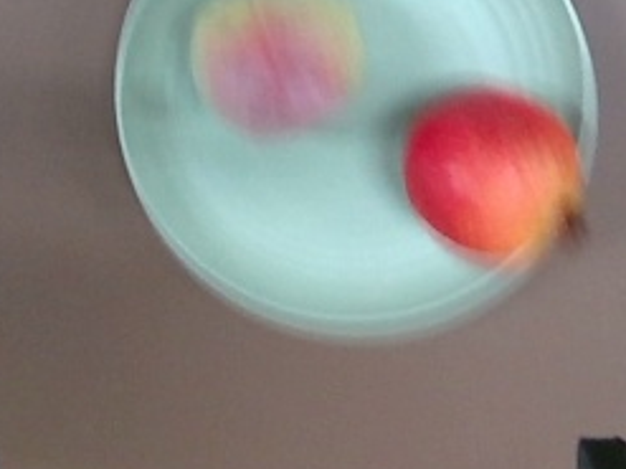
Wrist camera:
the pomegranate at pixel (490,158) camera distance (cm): 42.4
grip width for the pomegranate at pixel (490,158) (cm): 7.7
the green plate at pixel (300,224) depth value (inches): 19.5
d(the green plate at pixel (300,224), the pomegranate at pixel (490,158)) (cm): 11.8
